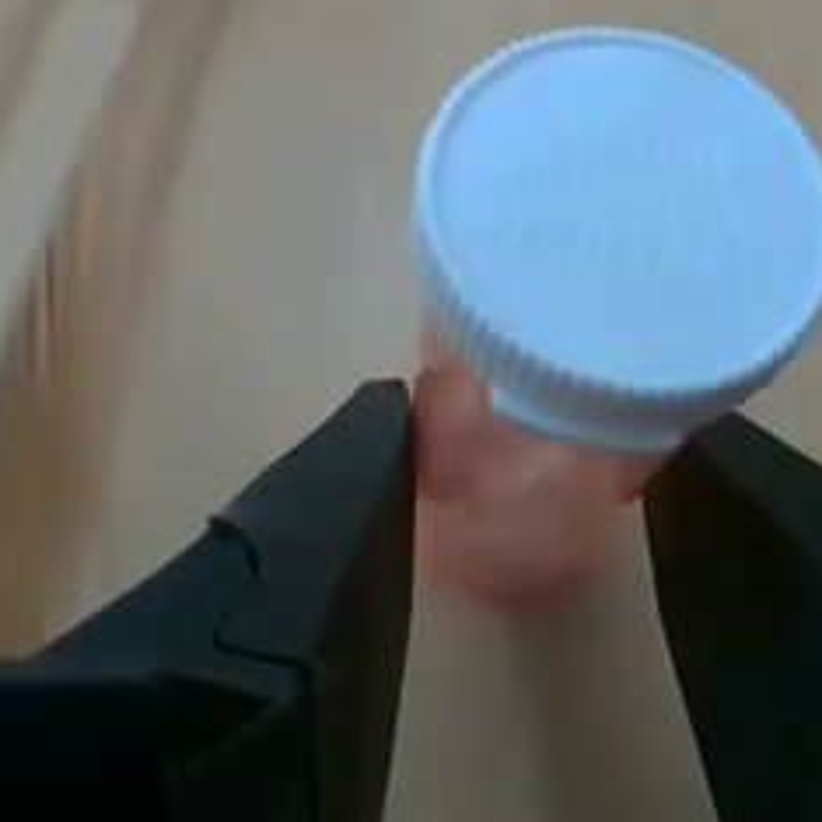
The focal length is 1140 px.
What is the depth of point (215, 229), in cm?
12.8
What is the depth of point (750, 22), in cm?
15.3
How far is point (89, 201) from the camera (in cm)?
12.7
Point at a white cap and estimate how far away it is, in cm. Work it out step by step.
Location: (627, 232)
Endpoints: (496, 57), (743, 401)
Apparent size = sqrt((743 - 496)^2 + (401 - 57)^2) = 423 px
Real size ≈ 2.8 cm
Depth = focal length * real size / apparent size = 1140 * 2.8 / 423 = 7.5 cm
